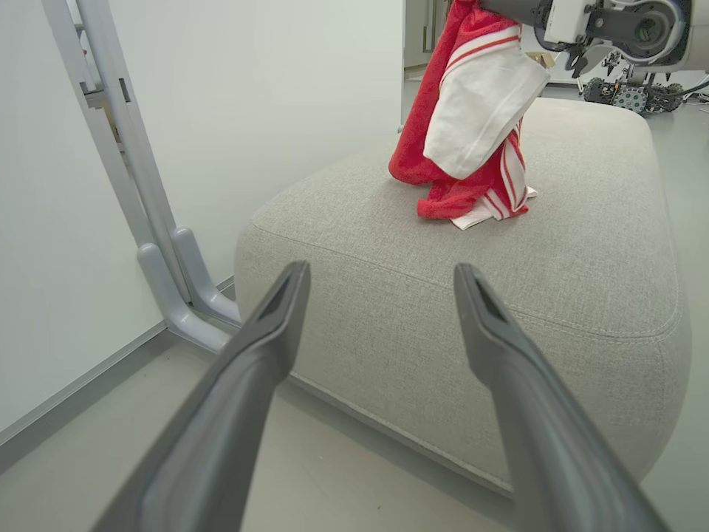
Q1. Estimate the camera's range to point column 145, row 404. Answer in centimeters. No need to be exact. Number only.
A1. 64

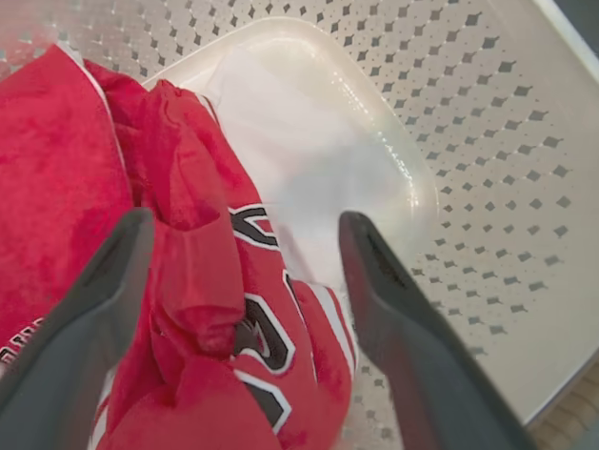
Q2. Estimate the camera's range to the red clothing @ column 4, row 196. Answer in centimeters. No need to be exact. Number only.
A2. 16

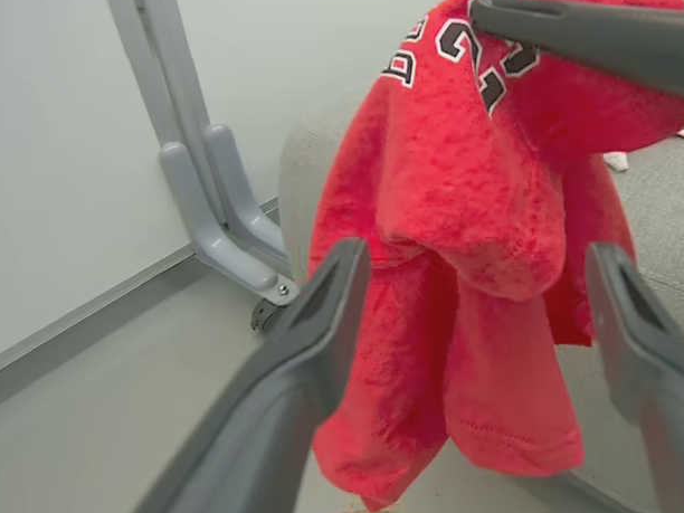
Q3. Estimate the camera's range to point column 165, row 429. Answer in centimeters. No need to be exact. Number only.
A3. 72

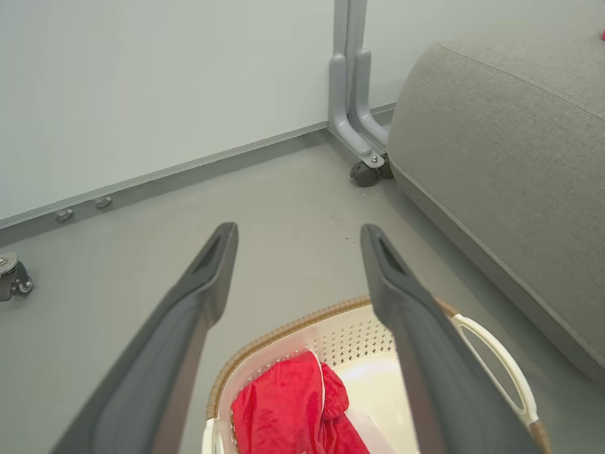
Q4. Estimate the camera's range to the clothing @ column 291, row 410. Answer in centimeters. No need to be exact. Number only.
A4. 34

